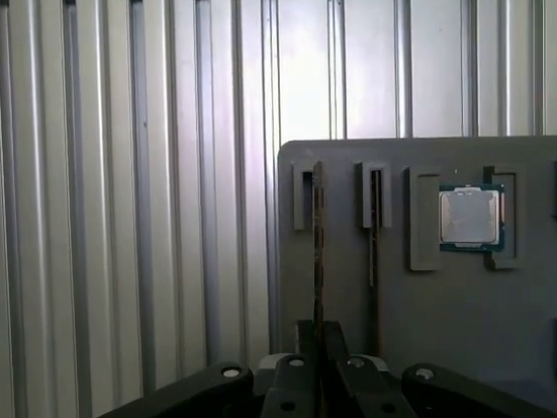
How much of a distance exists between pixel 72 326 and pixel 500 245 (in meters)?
0.253

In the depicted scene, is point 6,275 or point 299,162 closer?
point 299,162

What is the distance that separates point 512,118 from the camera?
22.9cm

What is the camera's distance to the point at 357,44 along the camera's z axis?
23.3cm

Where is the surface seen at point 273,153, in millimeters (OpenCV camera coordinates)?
(-3, -33, 235)

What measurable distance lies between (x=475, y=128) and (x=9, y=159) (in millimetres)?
278

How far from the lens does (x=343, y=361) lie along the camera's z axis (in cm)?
11.5

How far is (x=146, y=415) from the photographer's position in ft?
0.278

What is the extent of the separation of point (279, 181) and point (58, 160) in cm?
13.3

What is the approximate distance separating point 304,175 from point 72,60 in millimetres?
157

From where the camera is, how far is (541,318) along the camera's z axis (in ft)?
0.741

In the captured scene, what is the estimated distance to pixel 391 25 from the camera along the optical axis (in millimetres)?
231

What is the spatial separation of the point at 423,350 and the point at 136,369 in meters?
0.170

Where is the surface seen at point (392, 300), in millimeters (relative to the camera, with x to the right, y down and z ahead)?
(66, 53, 229)

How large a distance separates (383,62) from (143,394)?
24.4cm

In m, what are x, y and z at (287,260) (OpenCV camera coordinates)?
(0.005, 0.030, 0.231)

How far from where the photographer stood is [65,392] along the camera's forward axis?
243 millimetres

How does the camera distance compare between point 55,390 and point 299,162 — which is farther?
point 55,390

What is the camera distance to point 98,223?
0.240 meters

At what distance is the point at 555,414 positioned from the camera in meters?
0.082
